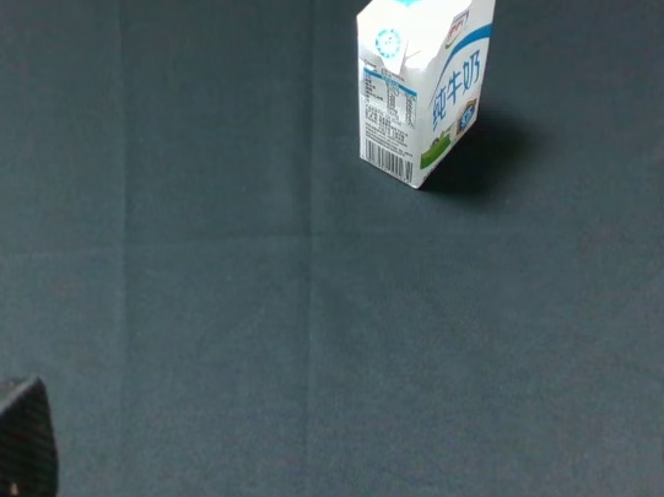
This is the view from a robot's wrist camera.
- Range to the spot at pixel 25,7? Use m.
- 0.489 m from the camera.
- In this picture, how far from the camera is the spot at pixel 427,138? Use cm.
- About 38.2 cm from the camera.
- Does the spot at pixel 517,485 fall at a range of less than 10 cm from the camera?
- nope
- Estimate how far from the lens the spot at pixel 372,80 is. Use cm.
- Roughly 36.9 cm from the viewpoint.
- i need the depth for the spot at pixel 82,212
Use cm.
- Looks like 41.0 cm.
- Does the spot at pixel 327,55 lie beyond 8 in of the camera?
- yep
